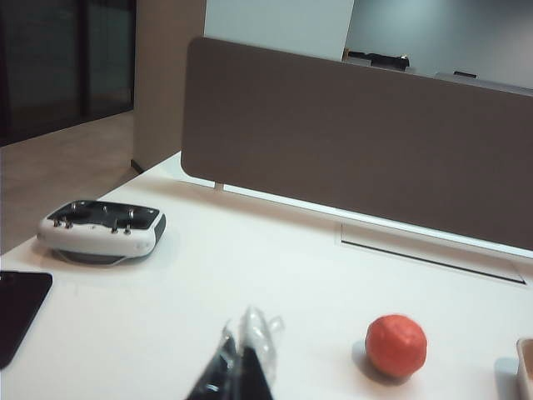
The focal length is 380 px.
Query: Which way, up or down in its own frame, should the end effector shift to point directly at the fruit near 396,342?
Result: Shift down.
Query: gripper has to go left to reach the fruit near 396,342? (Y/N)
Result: N
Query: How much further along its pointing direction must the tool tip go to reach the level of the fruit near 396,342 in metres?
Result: Estimated 0.249 m.
